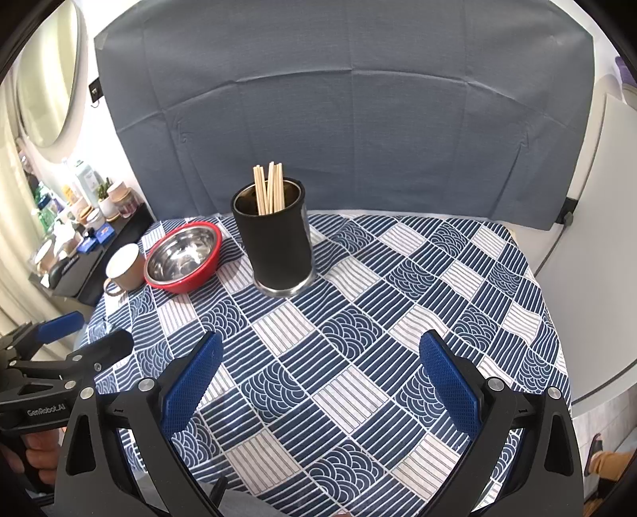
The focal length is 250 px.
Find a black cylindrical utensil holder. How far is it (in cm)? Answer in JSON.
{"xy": [275, 247], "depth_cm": 33.9}
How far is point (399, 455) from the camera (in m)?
0.222
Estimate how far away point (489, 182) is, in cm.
42.3
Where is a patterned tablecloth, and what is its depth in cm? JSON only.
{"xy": [358, 318], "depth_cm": 36.9}
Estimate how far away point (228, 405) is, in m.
0.284
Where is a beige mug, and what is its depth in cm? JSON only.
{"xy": [125, 267], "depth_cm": 39.8}
